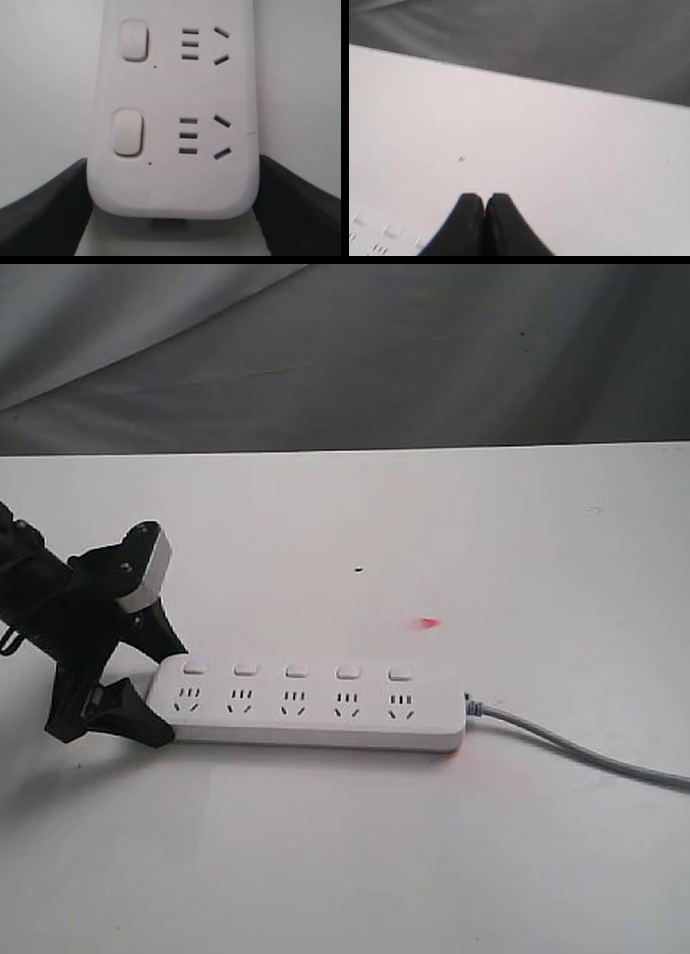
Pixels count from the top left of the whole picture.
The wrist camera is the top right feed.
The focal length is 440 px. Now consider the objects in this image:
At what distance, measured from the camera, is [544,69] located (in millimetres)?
1385

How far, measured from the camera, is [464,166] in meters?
0.606

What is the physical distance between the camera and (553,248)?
512 millimetres

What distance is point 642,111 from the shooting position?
701mm

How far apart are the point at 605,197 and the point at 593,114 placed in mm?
164

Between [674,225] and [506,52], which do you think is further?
[506,52]

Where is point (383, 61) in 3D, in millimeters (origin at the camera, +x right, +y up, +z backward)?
(-253, 123, -807)

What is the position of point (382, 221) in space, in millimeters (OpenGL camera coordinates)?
(-156, -107, -498)

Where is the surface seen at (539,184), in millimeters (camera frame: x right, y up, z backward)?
(25, -73, -584)

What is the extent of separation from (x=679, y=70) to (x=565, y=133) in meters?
0.728

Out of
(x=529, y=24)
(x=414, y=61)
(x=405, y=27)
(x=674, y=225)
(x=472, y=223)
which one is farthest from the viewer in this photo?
(x=405, y=27)

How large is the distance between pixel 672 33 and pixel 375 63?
30.89 inches

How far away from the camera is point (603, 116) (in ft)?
2.261

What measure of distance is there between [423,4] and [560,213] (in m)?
0.995

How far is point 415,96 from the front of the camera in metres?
0.728

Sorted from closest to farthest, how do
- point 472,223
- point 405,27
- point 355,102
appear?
1. point 472,223
2. point 355,102
3. point 405,27

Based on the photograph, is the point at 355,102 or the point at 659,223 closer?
the point at 659,223

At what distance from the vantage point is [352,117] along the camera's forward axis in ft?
2.241

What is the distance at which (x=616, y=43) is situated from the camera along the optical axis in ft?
4.145

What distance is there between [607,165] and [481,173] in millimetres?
170

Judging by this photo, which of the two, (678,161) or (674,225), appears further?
(678,161)

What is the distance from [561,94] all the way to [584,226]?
0.853 feet

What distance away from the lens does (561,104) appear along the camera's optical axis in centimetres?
71.2
